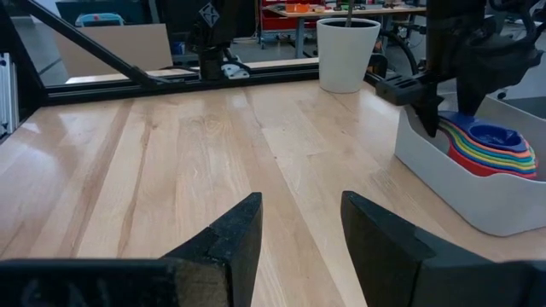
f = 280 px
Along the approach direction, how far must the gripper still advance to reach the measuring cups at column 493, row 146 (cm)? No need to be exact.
About 19 centimetres along the axis.
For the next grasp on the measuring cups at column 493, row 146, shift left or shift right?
Right, as far as I can tell.
